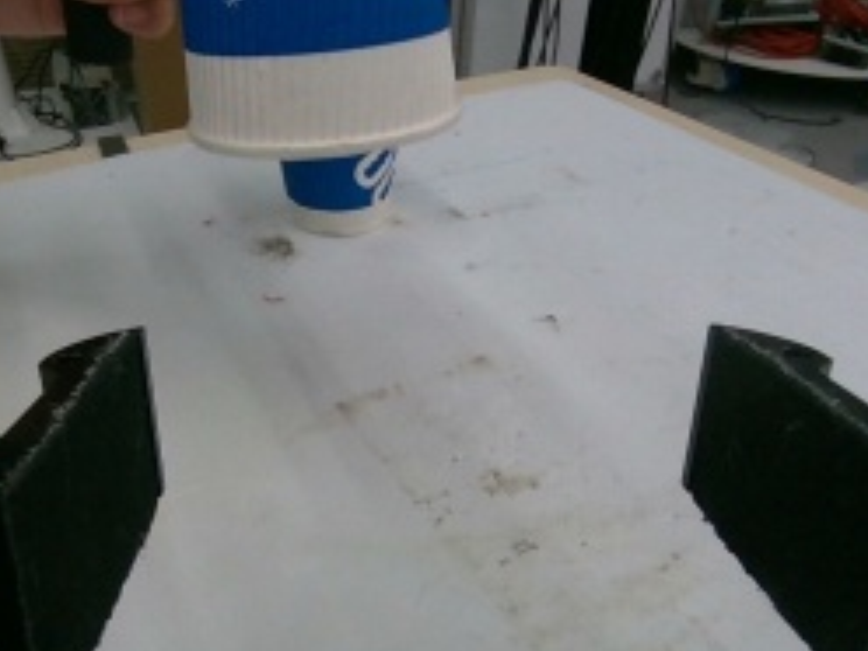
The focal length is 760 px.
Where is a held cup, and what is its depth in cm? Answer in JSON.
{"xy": [323, 68], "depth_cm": 18.5}
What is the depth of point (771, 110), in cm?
266.3
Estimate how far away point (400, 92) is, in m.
0.193
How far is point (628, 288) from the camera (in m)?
0.391
